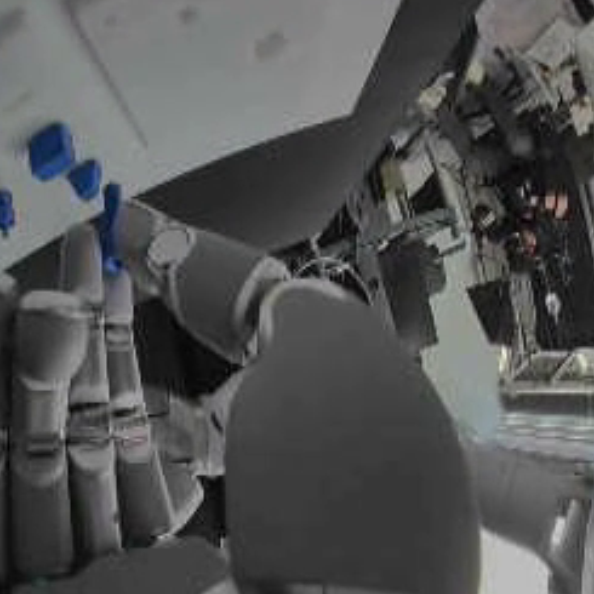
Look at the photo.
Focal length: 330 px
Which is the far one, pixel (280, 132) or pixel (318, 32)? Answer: Pixel (280, 132).
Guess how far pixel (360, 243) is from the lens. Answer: 124.7 centimetres.
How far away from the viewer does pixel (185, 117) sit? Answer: 18.6 centimetres.
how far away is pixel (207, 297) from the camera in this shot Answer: 8.5 centimetres.
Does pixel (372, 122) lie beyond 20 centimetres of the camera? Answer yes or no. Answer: Yes.
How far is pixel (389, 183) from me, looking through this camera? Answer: 131.9 centimetres.
